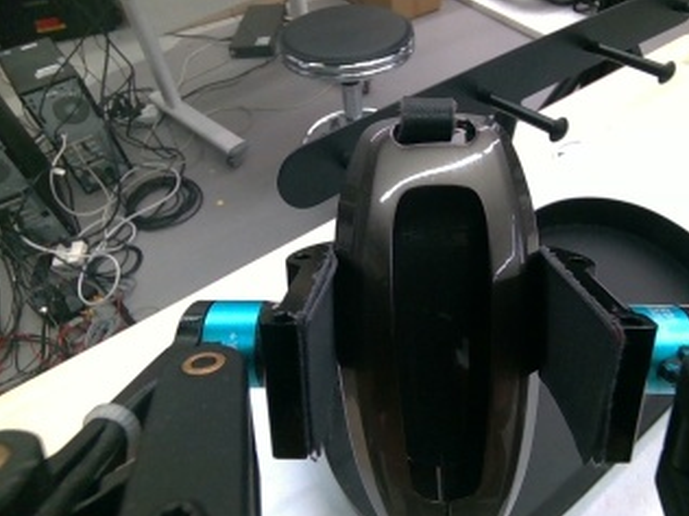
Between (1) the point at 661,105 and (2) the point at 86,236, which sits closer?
(1) the point at 661,105

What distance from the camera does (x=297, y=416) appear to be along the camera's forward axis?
0.243ft

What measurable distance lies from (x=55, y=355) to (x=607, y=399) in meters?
1.304

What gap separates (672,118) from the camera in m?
0.452

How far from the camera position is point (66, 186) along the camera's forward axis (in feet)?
4.711

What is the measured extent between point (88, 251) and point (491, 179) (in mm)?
1452

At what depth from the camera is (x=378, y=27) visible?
107.4 centimetres

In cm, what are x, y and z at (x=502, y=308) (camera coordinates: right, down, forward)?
(2.8, 0.9, 8.1)

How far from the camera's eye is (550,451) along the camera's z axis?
10.29 inches

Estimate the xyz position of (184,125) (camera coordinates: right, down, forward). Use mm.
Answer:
(-533, -448, 1651)

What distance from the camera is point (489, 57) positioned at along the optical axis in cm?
189.4

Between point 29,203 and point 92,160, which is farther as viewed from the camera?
point 92,160

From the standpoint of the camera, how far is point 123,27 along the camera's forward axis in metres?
2.321

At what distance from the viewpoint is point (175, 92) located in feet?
5.438

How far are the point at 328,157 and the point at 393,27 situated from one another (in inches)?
40.89

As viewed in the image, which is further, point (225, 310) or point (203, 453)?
point (225, 310)

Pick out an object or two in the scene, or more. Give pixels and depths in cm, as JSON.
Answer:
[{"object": "glossy dark case", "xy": [434, 325], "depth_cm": 8.3}]

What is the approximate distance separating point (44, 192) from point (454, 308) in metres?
1.489
